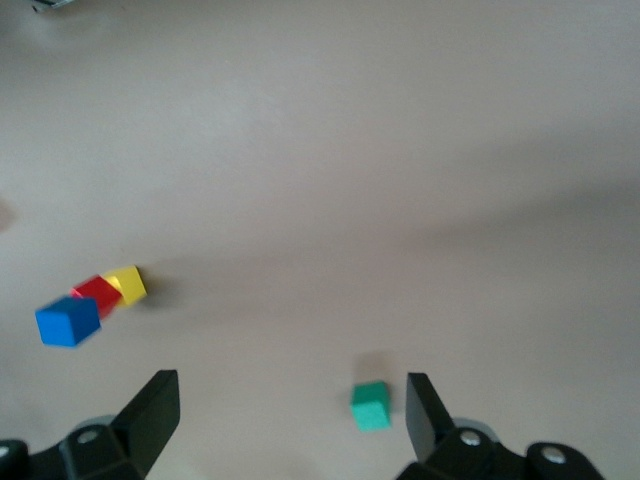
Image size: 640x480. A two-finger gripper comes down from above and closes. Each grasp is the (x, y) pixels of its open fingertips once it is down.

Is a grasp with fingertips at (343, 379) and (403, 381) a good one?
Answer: No

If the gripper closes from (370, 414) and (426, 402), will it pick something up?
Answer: No

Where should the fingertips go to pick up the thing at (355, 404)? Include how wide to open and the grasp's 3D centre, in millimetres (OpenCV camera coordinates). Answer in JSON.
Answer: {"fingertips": [[348, 409], [397, 396]], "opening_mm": 81, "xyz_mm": [76, 248, 590]}

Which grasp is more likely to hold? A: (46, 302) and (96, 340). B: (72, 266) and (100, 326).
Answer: A

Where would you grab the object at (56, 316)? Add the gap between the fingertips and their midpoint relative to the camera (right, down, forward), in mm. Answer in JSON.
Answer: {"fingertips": [[49, 296], [97, 338]], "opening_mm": 84, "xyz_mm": [-336, 103, 517]}

